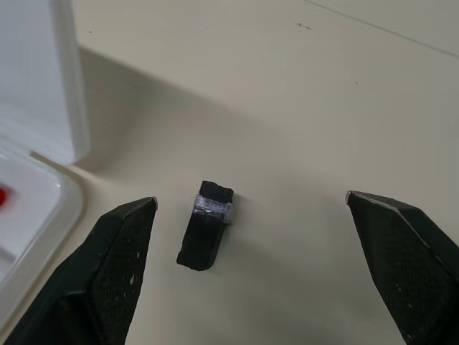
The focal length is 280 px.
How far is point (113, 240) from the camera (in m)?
0.07
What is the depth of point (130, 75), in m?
0.17
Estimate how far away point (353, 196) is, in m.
0.10
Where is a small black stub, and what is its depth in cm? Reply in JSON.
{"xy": [205, 225], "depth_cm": 12.6}
